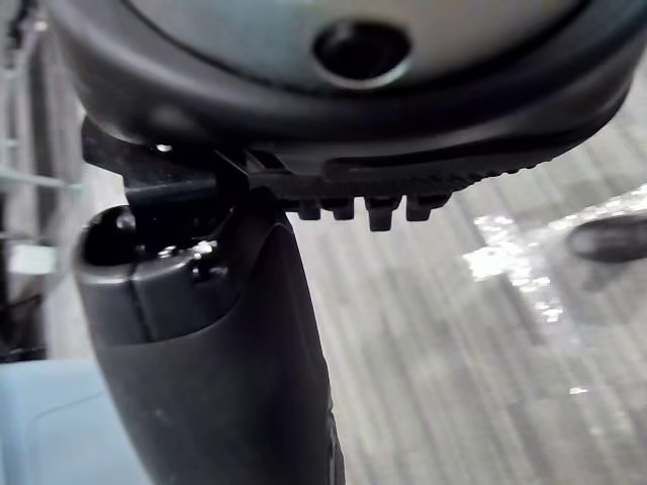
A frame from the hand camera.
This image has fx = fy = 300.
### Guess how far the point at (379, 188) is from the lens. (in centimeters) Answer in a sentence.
The point at (379, 188) appears at a camera distance of 7.5 centimetres.

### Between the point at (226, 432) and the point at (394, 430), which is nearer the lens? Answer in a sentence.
Out of the point at (394, 430) and the point at (226, 432), closest to the camera is the point at (226, 432).

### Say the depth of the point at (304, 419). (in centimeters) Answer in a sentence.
The depth of the point at (304, 419) is 7.4 centimetres.

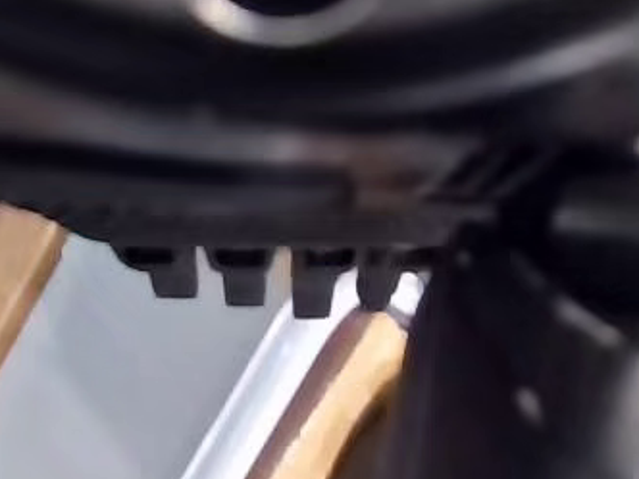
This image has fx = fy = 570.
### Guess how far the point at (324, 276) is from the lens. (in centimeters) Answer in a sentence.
The point at (324, 276) appears at a camera distance of 10.9 centimetres.

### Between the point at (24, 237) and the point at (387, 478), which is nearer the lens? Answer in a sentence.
Out of the point at (387, 478) and the point at (24, 237), closest to the camera is the point at (387, 478).

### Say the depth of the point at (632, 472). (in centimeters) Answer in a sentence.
The depth of the point at (632, 472) is 4.3 centimetres.

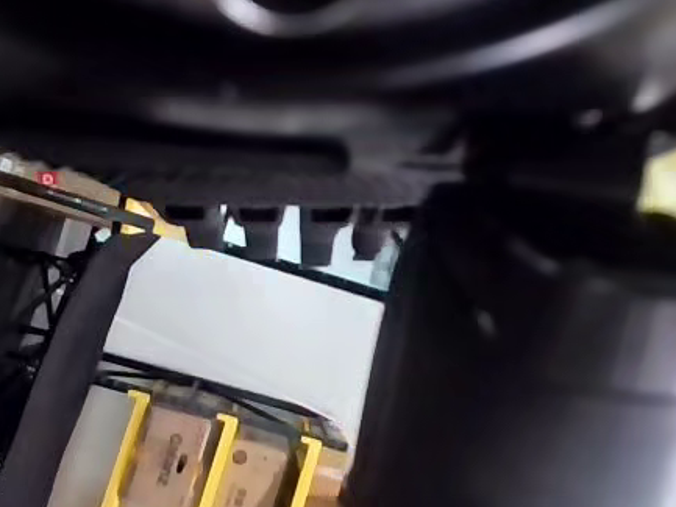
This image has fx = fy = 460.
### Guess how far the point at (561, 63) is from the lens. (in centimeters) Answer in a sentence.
The point at (561, 63) appears at a camera distance of 4.7 centimetres.

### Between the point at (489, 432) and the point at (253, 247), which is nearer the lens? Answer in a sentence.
Out of the point at (253, 247) and the point at (489, 432), closest to the camera is the point at (489, 432).

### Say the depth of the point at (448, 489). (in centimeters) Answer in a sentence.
The depth of the point at (448, 489) is 4.8 centimetres.

